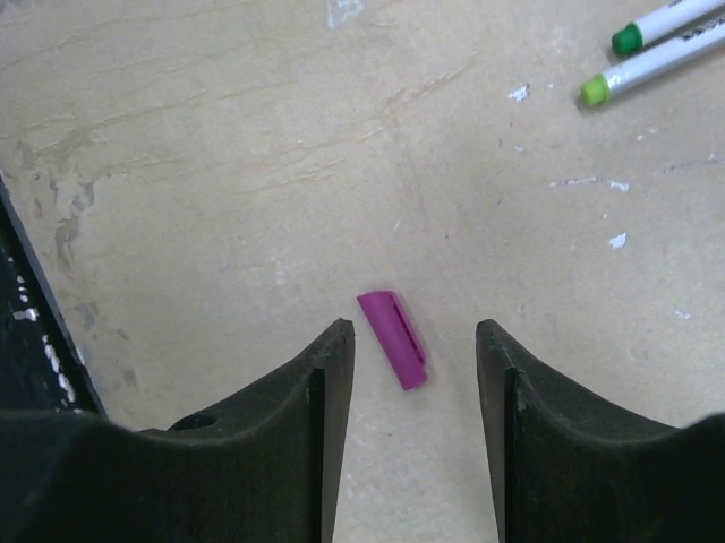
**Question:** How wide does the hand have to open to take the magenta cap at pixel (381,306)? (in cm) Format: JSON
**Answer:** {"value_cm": 1.4}

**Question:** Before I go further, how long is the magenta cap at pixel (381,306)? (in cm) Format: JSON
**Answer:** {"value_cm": 4.1}

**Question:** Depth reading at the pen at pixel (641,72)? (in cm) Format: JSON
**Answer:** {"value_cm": 18.2}

